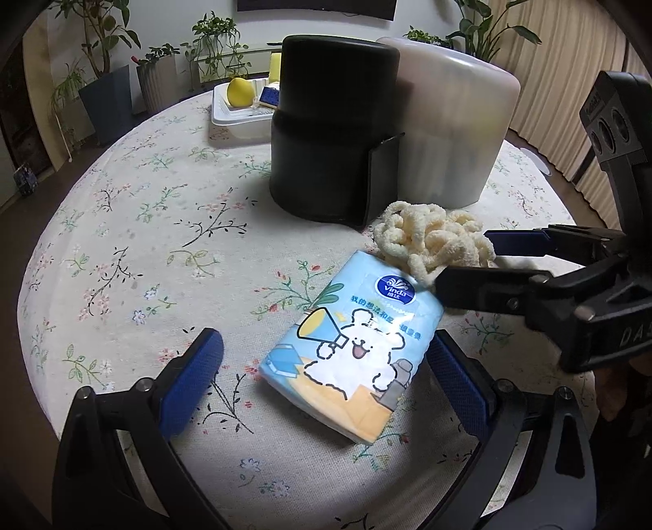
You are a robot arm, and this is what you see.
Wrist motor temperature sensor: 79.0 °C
**Question:** Please report the distance between the lens and the spot at (330,135). Use centimetres. Round it. Return JSON.
**Answer:** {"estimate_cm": 13}

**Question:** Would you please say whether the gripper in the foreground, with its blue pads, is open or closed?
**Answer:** The gripper in the foreground is open, with a wide gap between its blue pads.

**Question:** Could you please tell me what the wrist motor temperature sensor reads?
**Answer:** The wrist motor temperature sensor reads 79.0 °C.

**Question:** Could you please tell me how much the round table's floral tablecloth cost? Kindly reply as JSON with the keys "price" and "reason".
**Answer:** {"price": null, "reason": "The photo cannot show what the tablecloth cost, so I can't tell."}

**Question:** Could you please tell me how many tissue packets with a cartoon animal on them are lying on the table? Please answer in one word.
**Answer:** One

**Question:** Estimate depth: the spot at (463,246). Use centimetres. Round it. Return JSON.
**Answer:** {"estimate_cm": 10}

